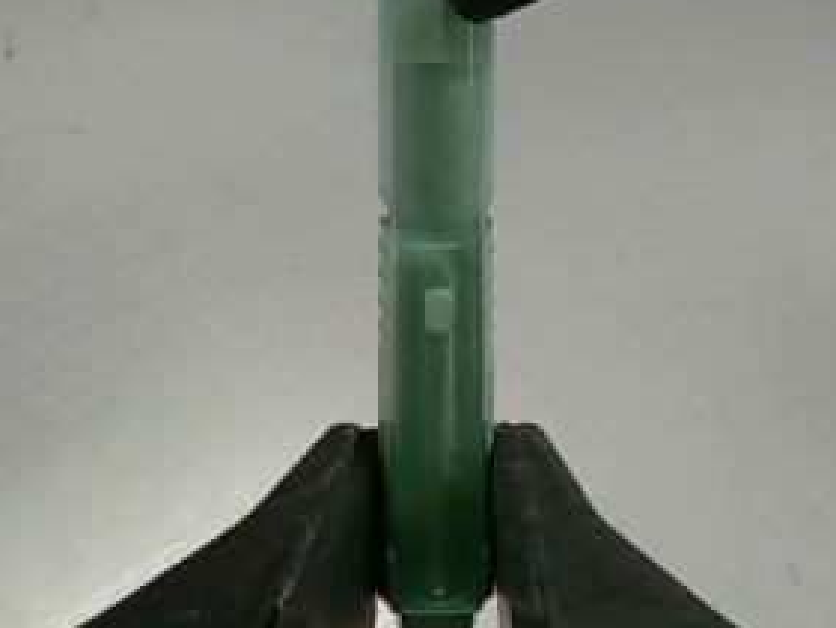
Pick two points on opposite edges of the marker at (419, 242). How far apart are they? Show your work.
Actual span ≈ 1.3 cm
Endpoints: (379, 242), (492, 242)
Apparent span = 492 - 379 = 113 px
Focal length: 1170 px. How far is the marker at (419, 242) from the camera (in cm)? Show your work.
Depth = focal length · actual span / apparent span = 1170 · 1.3 / 113 = 13.5 cm
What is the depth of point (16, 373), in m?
0.38
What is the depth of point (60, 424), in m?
0.38
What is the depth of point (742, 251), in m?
0.51
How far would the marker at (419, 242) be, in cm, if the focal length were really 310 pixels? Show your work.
Depth = focal length · actual span / apparent span = 310 · 1.3 / 113 = 3.6 cm
